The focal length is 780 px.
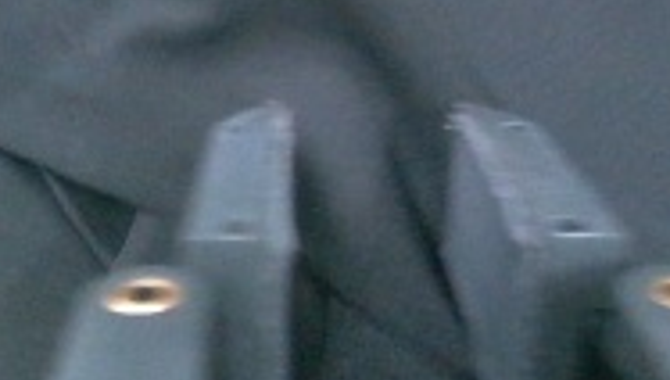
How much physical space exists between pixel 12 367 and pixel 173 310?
0.271ft

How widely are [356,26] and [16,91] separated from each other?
2.80 inches

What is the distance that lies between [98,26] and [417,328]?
86 mm

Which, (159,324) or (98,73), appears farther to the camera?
(98,73)

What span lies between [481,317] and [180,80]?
0.09 m

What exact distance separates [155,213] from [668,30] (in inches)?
5.07

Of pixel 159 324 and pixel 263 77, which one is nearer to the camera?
pixel 159 324

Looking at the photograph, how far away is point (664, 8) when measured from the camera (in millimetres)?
189

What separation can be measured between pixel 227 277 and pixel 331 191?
7.3cm

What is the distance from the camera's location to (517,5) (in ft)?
0.60

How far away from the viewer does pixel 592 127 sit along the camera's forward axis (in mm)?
175

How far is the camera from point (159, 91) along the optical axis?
152mm

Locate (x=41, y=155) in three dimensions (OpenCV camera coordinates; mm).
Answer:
(-54, -6, 140)

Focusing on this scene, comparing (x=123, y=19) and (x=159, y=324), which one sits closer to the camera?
(x=159, y=324)

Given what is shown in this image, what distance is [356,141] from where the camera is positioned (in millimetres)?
160

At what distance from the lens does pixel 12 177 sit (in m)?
0.14

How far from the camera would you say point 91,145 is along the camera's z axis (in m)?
0.14

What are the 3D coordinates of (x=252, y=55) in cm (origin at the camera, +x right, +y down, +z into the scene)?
(-1.8, -2.9, 16.2)

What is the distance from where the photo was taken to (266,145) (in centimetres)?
10.3

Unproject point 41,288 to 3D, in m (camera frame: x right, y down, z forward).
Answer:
(-0.054, 0.018, 0.141)

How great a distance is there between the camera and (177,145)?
14.9 centimetres
